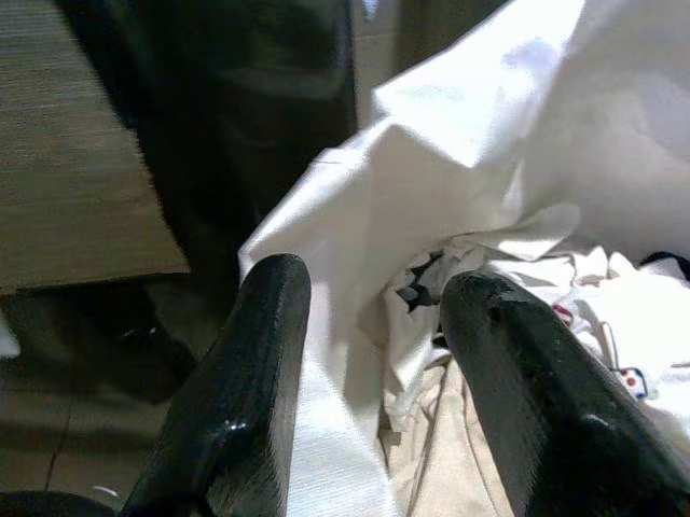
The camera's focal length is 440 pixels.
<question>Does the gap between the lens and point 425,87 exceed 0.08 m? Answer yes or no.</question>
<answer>Yes</answer>
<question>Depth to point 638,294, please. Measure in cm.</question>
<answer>32 cm</answer>
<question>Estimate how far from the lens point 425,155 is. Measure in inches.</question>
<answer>7 in</answer>
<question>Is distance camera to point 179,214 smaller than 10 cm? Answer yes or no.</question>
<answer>No</answer>
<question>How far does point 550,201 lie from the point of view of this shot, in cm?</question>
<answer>36 cm</answer>
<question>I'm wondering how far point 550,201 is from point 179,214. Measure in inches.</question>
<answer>11 in</answer>
